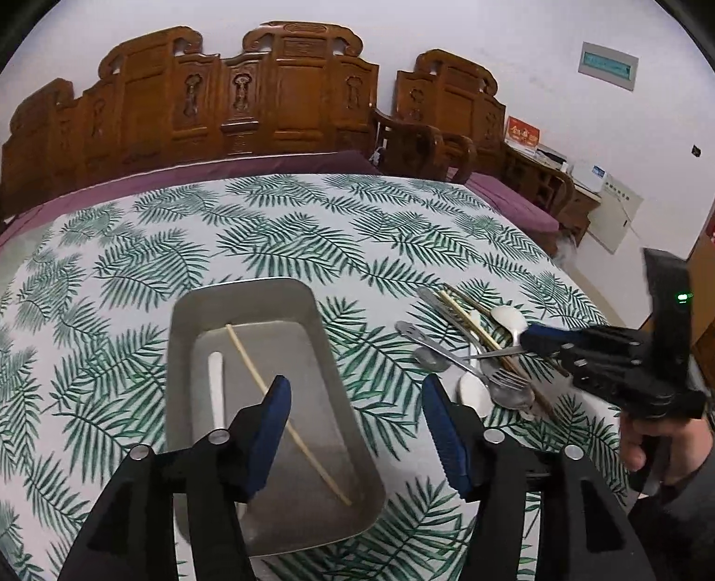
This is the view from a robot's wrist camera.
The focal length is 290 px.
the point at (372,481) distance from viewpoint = 15.1 cm
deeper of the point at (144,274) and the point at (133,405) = The point at (144,274)
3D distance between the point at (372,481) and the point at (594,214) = 201.3 cm
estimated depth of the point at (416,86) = 113.1 cm
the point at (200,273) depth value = 31.7 cm
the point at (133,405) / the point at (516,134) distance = 198.0 cm
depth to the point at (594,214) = 132.7 cm
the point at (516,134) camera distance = 137.2 cm
